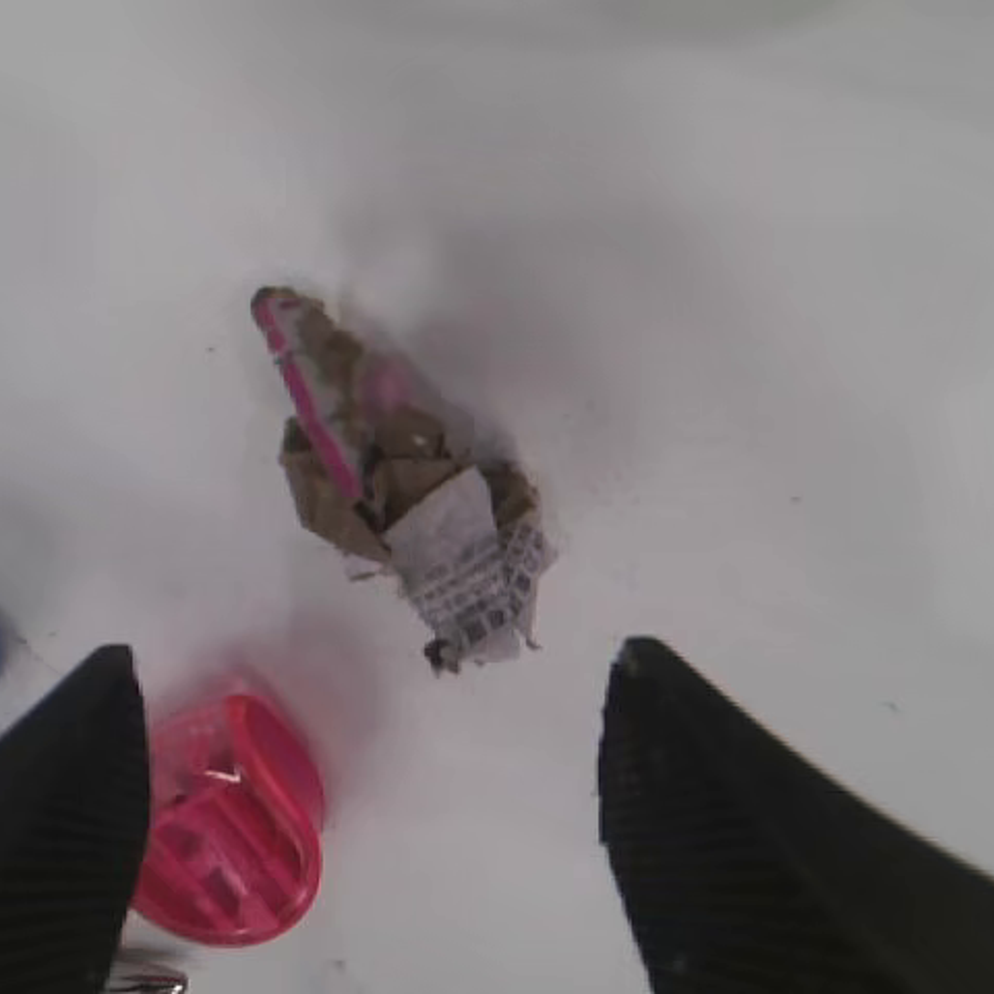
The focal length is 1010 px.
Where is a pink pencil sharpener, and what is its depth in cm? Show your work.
Location: (230, 819)
Edges: (220, 948), (250, 689)
Size in pixels = sqrt((250 - 220)^2 + (948 - 689)^2) = 261 px
Real size ≈ 4.6 cm
Depth = focal length * real size / size in pixels = 1010 * 4.6 / 261 = 17.8 cm
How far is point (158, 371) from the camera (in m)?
0.164
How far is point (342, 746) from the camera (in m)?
0.187
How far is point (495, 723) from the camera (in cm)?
18.5
